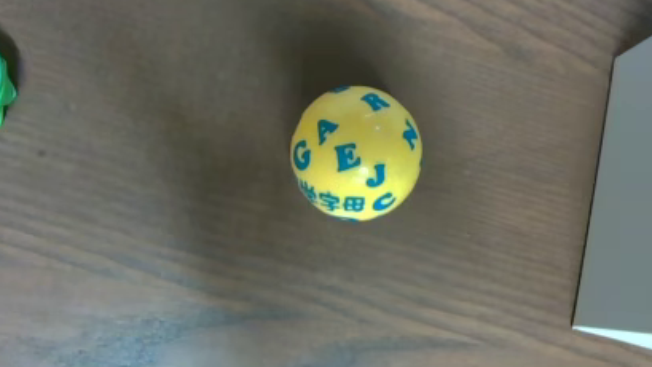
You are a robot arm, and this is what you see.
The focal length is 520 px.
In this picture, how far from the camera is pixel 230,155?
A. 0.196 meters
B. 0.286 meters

B

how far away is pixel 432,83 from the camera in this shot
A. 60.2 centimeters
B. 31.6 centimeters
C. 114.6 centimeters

B

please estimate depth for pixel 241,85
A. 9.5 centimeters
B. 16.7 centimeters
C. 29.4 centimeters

C

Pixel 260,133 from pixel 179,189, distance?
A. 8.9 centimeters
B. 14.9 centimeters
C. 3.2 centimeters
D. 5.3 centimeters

D

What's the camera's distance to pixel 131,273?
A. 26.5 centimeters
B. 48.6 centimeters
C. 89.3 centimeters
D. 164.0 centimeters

A

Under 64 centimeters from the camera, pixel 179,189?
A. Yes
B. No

A

